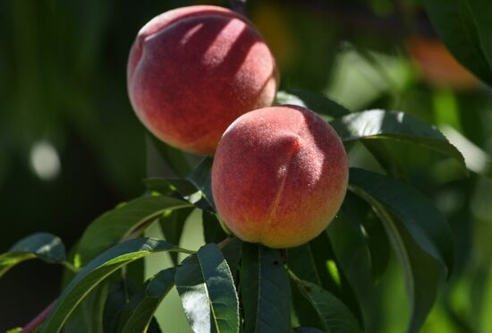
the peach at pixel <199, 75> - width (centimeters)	7.0
